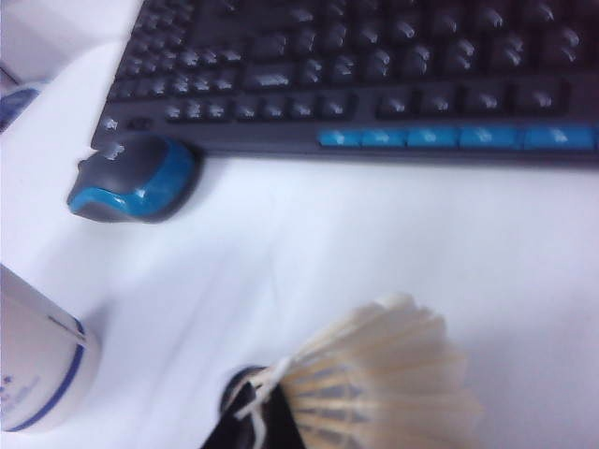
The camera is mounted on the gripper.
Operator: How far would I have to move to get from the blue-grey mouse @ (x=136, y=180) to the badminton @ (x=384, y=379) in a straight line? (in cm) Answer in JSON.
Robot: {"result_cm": 17.6}
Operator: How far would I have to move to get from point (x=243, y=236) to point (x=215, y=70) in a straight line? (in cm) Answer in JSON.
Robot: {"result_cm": 11.7}
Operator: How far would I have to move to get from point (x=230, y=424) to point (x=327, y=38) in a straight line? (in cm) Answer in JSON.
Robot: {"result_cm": 20.2}
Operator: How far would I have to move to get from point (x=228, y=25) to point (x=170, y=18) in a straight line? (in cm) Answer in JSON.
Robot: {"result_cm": 6.8}
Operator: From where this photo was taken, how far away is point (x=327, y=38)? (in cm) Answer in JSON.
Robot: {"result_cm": 22.8}
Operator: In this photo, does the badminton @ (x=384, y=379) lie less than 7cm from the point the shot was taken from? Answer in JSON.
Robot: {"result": false}
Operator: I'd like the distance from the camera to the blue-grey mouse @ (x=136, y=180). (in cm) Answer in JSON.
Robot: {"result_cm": 23.9}
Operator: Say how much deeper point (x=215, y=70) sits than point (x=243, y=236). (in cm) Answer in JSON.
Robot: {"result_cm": 4.8}
